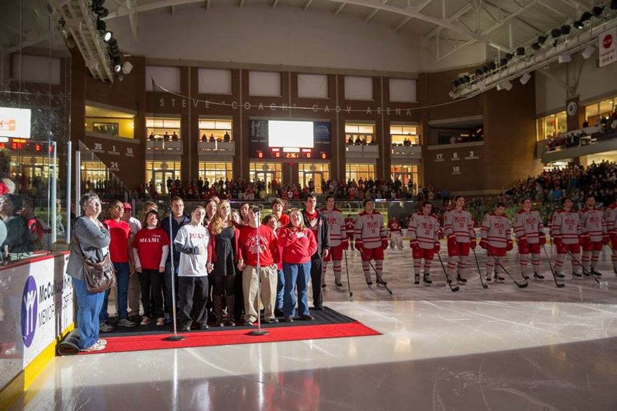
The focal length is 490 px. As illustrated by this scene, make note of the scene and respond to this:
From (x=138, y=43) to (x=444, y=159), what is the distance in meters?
20.8

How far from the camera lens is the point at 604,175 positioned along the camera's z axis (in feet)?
69.8

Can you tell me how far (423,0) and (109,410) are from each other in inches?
1087

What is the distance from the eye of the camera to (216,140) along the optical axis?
30641 mm

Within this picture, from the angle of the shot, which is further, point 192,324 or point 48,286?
point 192,324

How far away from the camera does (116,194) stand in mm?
9281

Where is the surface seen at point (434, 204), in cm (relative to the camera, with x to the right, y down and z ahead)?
(598, -3, 2327)

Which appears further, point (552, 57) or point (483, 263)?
point (552, 57)

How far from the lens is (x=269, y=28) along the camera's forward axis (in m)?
31.2

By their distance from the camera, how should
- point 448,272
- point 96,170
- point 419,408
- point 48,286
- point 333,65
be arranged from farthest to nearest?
point 333,65 > point 448,272 > point 96,170 > point 48,286 > point 419,408

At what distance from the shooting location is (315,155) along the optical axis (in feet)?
105

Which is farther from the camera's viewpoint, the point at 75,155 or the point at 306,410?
the point at 75,155

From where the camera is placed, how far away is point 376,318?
24.3 feet

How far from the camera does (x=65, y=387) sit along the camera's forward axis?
4371 mm

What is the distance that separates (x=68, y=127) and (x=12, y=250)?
269 centimetres

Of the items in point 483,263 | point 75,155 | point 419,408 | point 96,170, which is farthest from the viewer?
point 483,263

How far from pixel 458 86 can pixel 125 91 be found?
20.4 meters

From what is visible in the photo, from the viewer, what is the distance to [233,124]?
3116cm

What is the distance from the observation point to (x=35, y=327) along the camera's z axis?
4746mm

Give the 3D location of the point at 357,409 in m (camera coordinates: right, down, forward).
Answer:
(0.38, 1.58, 3.78)

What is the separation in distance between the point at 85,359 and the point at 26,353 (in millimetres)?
936

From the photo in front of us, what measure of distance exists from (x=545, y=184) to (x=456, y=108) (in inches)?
378

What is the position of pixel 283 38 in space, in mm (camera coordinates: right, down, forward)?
(-1645, -10801, 31516)
